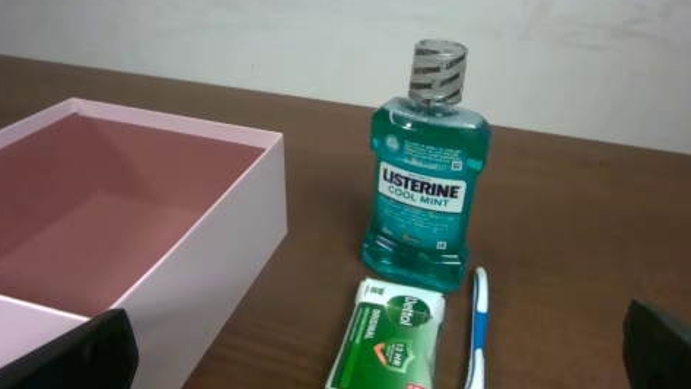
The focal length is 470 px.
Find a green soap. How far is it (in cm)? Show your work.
Pixel: (381, 380)
Opposite edges: (343, 346), (433, 364)
Size in pixels = √((433 - 343)² + (364 - 346)²) = 92 px
Real size ≈ 5.1 cm
Distance from the camera = focal length · real size / size in pixels = 470 · 5.1 / 92 = 26.1 cm
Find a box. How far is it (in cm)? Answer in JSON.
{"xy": [101, 209], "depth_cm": 41.4}
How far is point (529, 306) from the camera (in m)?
0.335
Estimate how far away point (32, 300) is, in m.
0.319
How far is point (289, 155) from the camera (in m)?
0.518
